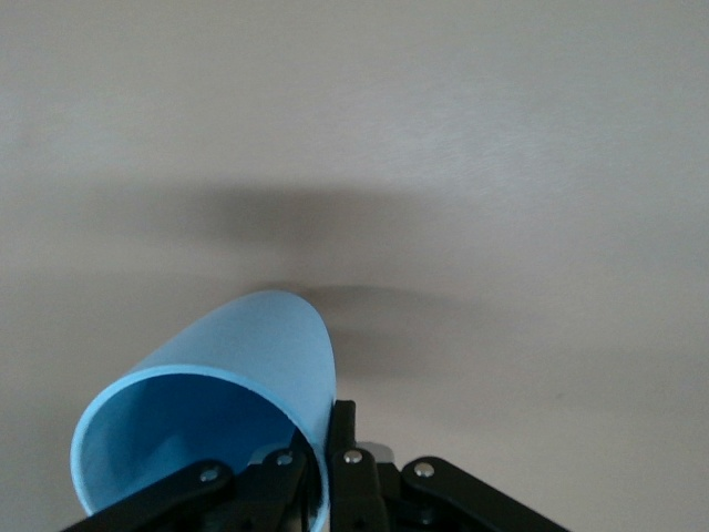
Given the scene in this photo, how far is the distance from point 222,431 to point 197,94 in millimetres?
174

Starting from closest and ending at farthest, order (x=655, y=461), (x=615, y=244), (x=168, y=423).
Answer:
(x=168, y=423), (x=615, y=244), (x=655, y=461)

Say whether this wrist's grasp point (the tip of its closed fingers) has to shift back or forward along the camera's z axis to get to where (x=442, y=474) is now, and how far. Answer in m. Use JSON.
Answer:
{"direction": "back", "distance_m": 0.057}

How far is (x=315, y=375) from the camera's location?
151 mm

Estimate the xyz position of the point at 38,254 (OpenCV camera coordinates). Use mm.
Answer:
(-192, -8, 255)

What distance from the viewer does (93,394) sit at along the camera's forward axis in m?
0.272

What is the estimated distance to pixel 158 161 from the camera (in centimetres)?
24.0

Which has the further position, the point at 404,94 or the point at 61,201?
the point at 61,201

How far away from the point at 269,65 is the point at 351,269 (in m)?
0.119

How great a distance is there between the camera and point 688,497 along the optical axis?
0.870 ft

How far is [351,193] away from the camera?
0.239 metres

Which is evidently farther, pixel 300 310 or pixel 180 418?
pixel 300 310

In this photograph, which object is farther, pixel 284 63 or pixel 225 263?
pixel 225 263

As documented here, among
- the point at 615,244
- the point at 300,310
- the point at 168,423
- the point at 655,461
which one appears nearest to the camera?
the point at 168,423

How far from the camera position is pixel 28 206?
0.249 meters

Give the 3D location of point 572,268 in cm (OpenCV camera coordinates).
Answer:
(12.1, 0.1, 24.1)

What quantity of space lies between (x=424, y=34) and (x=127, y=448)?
0.228 meters

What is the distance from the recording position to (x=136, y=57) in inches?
9.03

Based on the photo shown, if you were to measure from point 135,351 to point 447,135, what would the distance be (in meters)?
0.226

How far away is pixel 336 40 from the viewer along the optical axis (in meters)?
0.223

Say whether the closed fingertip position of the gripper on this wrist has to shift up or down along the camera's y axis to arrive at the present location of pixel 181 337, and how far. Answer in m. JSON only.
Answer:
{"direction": "up", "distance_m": 0.036}

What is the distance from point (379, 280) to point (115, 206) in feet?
0.521

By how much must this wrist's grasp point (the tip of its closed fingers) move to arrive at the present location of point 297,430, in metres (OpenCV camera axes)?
(-0.008, -0.008, -0.029)

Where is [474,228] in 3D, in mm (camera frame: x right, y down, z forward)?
(65, -22, 239)

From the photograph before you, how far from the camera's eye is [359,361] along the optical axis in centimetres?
25.8

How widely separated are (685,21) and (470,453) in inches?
10.33

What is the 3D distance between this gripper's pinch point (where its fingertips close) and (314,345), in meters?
0.031
